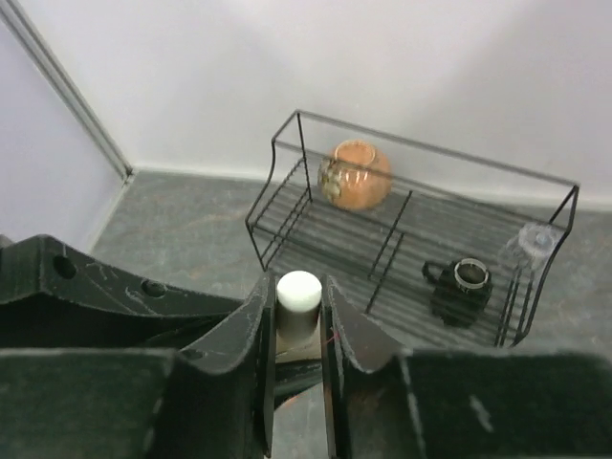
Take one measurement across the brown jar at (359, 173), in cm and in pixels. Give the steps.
True span ≈ 11.4 cm
Endpoints: (332, 202), (379, 152)
Span in pixels = sqrt((379 - 332)^2 + (202 - 152)^2) = 69 px
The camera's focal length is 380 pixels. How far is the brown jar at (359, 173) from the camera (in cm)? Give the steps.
Depth = focal length * true span / span in pixels = 380 * 11.4 / 69 = 62.8 cm
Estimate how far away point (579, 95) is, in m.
0.595
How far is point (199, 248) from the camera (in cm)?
79.7
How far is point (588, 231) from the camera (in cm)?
72.0
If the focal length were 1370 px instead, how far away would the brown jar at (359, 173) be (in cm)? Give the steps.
Depth = focal length * true span / span in pixels = 1370 * 11.4 / 69 = 226.3 cm
